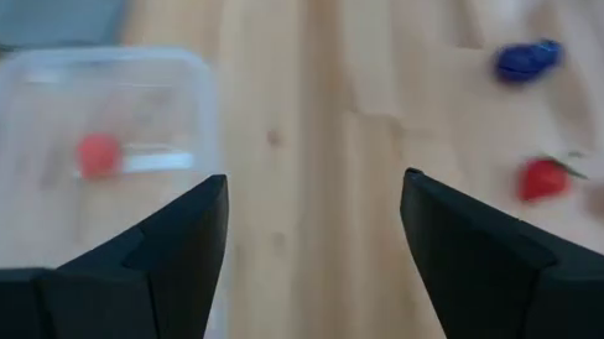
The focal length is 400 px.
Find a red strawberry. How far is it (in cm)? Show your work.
Position in the image: (545, 178)
Edge pixels: (545, 157), (552, 196)
Size in pixels = √((552 − 545)² + (196 − 157)²) = 40 px
Real size ≈ 2.8 cm
Distance from the camera = focal length × real size ÷ size in pixels = 400 × 2.8 ÷ 40 = 28.0 cm
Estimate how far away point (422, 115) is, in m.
0.329
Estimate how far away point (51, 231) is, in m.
0.258
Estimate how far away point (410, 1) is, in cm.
39.1
